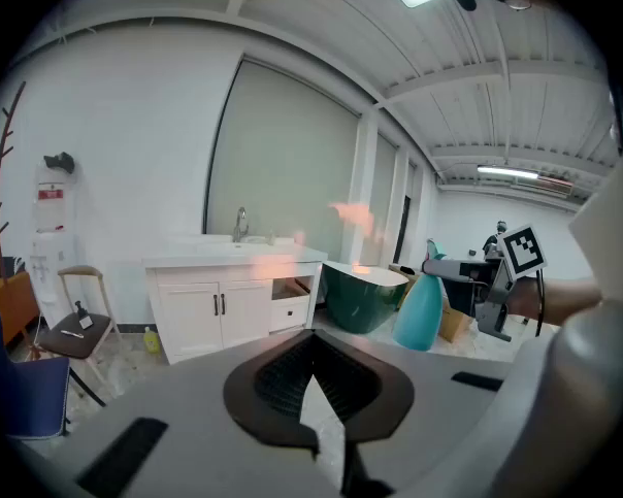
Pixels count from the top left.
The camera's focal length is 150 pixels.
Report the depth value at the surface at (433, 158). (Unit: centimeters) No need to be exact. Roughly 247 centimeters.
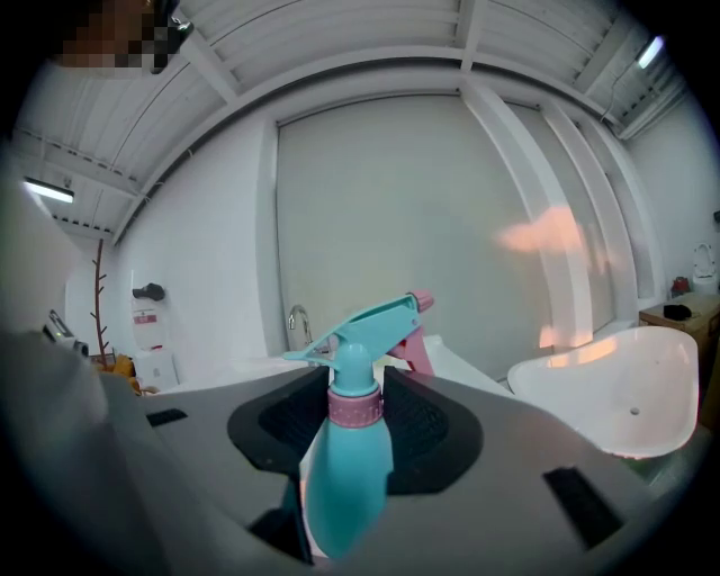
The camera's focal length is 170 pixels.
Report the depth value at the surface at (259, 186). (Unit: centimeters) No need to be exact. Roughly 86 centimeters.
